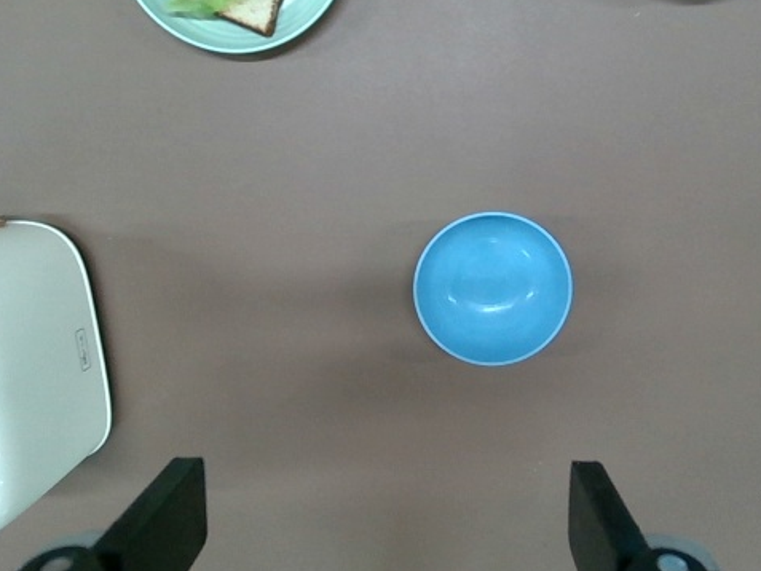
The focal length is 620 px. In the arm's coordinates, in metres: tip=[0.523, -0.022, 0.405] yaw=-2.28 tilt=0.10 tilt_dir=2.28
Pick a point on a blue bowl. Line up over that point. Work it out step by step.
Blue bowl: pixel (493, 283)
Spot straight below the gripper: (425, 224)
Error right in the picture ≈ 0.061 m
Error up in the picture ≈ -0.052 m
Picture right, in the arm's axes = (cos(yaw), sin(yaw)) = (cos(-2.28), sin(-2.28)) = (-0.651, -0.759)
Picture up, in the arm's axes = (-sin(yaw), cos(yaw)) = (0.759, -0.651)
Move = error right × picture right + error up × picture up = 0.061 × (-0.651, -0.759) + (-0.052) × (0.759, -0.651) = (-0.079, -0.012) m
Goal = tip + move = (0.523, -0.022) + (-0.079, -0.012) = (0.444, -0.034) m
Length of the move = √((-0.079)² + (-0.012)²) = 0.080 m
Already lined up (within 0.02 m)? 0.080 ≥ 0.02, so no
